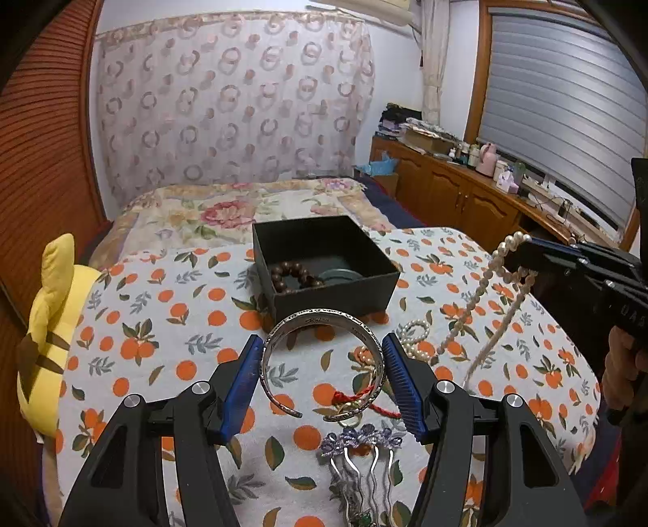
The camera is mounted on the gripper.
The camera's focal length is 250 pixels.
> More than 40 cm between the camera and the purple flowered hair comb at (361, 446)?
no
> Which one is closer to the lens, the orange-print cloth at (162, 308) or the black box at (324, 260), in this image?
orange-print cloth
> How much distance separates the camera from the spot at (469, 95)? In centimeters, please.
135.0
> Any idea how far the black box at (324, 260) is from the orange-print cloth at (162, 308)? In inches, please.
8.6
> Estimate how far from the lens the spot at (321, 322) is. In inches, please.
5.4
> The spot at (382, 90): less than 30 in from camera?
no
